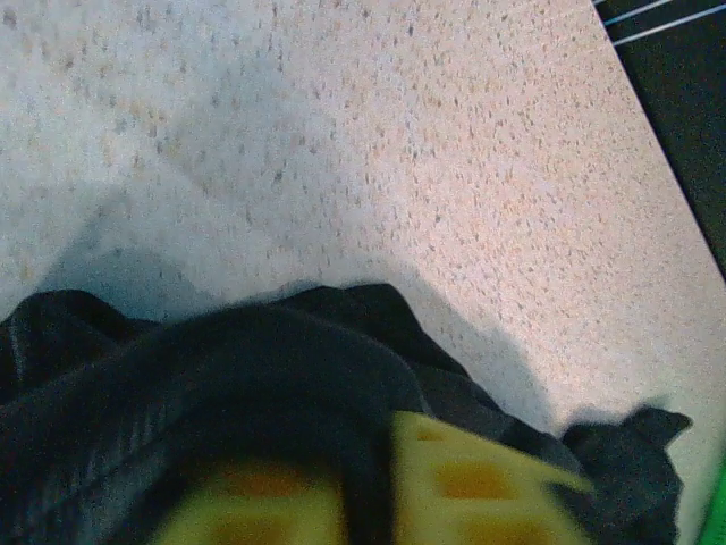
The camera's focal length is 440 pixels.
**how far the black cloth at column 227, row 386 from pixel column 492, row 253**
0.220 m

**What's the z-distance of pixel column 13, row 353 from the camera?**
0.139 m

**How far off is pixel column 694, row 277 from whoever took this picture?**
0.450 m

**Which is nearer to the camera, would you say: pixel column 649, row 369 or pixel column 492, row 253?**
pixel column 492, row 253

**Let me know the depth of the black cloth at column 227, row 386.**
0.083 m

**camera to pixel column 297, row 93 distance pls**
0.192 m

